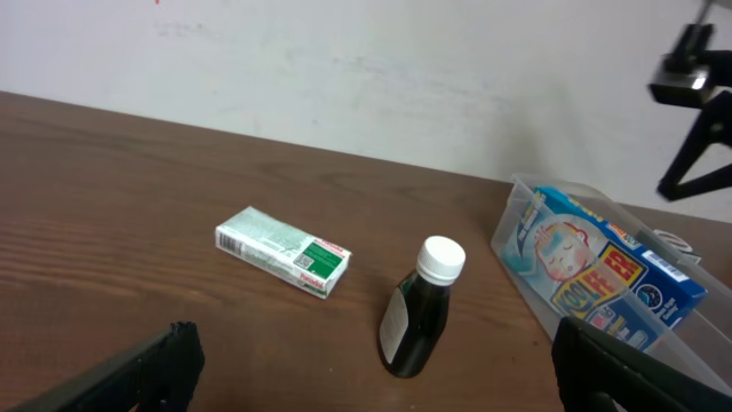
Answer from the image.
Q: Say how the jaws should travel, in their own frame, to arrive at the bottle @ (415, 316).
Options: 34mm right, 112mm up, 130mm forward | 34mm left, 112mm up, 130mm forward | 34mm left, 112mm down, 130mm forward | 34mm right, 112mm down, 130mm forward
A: 34mm right, 112mm down, 130mm forward
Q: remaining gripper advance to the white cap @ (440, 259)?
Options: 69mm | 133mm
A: 133mm
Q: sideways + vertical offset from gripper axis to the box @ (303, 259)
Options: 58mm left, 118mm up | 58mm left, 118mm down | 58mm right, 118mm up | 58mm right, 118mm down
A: 58mm left, 118mm down
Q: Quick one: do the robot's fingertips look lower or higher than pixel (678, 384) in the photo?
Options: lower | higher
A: higher
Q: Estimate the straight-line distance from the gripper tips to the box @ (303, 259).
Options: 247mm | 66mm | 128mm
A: 247mm
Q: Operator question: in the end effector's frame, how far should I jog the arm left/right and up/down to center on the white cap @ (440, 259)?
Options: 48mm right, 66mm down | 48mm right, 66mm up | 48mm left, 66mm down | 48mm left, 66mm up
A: 48mm right, 66mm down
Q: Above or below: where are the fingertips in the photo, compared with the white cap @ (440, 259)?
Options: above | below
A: below
